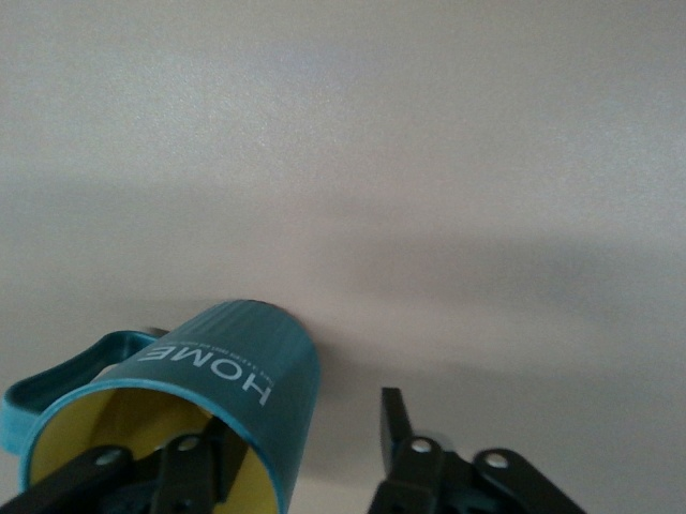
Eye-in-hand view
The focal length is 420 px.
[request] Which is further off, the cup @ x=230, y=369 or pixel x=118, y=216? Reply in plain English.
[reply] Comparing how far the cup @ x=230, y=369 and pixel x=118, y=216 are from the camera, the farther is pixel x=118, y=216.
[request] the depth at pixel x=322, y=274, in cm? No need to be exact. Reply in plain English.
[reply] Pixel x=322, y=274 has a depth from the camera of 20 centimeters.
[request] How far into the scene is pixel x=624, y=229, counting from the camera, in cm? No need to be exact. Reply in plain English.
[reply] From where the picture was taken, pixel x=624, y=229 is about 18 centimeters away.
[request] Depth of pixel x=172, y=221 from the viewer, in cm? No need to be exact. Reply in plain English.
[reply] In camera coordinates, pixel x=172, y=221 has a depth of 20 centimeters.
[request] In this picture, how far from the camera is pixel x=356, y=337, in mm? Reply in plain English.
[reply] From the viewpoint of this photo, pixel x=356, y=337 is 201 millimeters away.
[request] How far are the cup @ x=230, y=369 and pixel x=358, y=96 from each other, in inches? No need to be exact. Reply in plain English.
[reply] The estimated distance from pixel x=358, y=96 to the cup @ x=230, y=369 is 5 inches.
